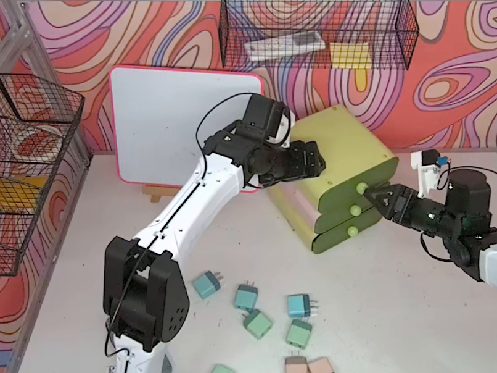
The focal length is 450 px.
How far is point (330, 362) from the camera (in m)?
0.864
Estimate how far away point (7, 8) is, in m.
0.908
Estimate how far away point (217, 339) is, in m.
0.913
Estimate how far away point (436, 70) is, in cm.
108.5
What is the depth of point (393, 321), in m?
0.924
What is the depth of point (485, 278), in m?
0.657
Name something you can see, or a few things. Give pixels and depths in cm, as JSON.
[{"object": "grey remote in back basket", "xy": [308, 39], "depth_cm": 89.7}, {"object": "yellow sponge in back basket", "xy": [344, 51], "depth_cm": 92.0}]
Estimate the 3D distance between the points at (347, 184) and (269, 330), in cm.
33.0
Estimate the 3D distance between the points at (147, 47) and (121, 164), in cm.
27.9
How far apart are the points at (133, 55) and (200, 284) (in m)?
0.545
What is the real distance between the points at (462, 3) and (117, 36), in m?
0.751
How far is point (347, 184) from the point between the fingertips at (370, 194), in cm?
5.1
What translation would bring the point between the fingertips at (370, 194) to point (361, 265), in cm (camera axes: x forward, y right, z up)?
13.8, 0.8, -16.0
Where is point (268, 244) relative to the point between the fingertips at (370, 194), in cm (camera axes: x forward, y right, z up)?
16.1, -20.3, -11.5
